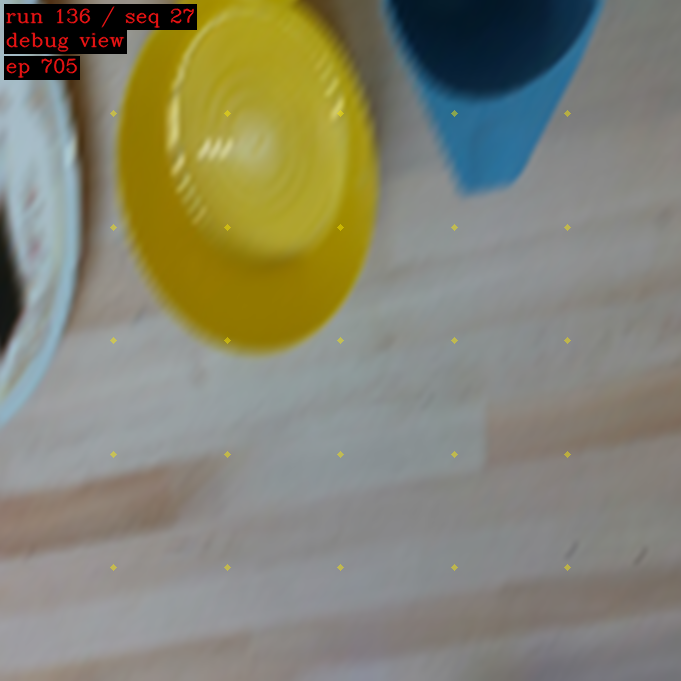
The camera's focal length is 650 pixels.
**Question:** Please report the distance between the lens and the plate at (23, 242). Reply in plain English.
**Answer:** The camera is 346 mm from the plate at (23, 242).

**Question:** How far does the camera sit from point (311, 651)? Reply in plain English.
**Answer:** Somewhere near 460 mm.

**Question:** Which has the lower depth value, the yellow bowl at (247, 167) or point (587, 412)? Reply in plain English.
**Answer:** The yellow bowl at (247, 167) is nearer the lens.

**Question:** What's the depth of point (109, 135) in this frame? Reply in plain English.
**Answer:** 328 mm from the camera.

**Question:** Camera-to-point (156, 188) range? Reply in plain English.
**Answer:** Maybe 326 mm.

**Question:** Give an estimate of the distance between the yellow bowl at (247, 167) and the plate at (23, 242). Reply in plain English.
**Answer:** Roughly 122 mm in a straight line.

